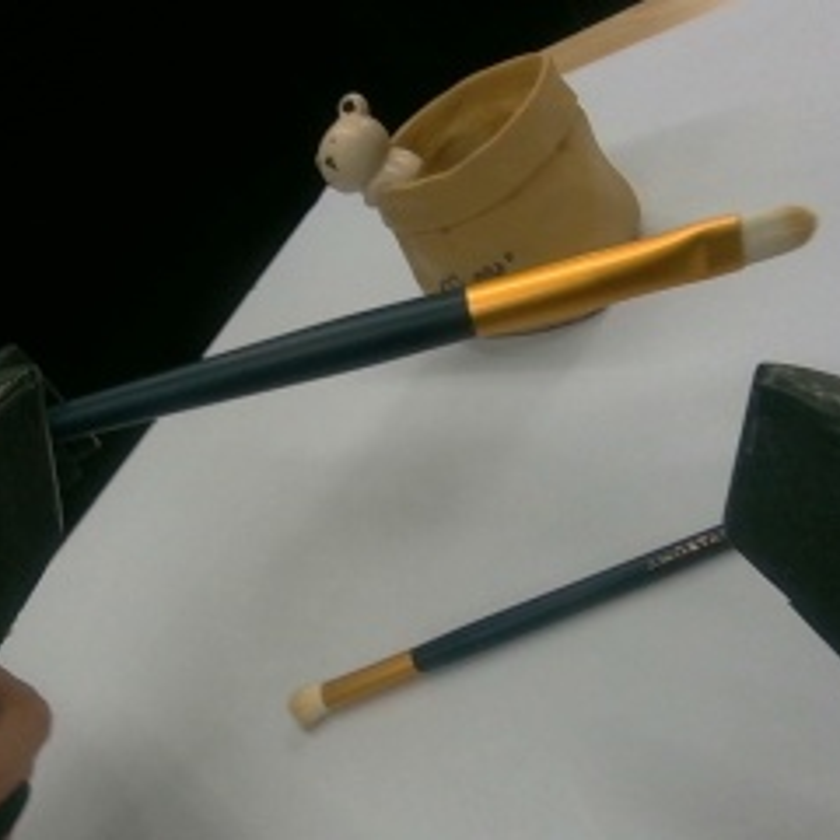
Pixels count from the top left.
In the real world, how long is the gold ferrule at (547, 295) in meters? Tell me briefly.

Around 0.038 m long.

